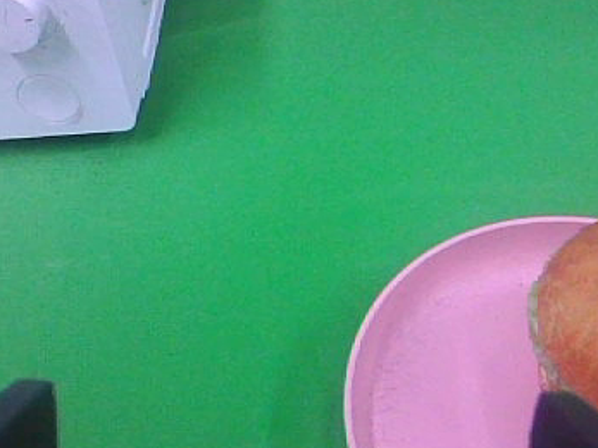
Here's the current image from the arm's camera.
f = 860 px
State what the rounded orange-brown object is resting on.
It is on the pink plate.
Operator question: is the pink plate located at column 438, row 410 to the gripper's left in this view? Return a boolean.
false
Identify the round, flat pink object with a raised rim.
A plate
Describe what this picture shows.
A green surface holds a pink plate with a rounded orange-brown object on it at the right, a white boxy object sits at the upper left, and dark gripper tips show at the bottom edge.
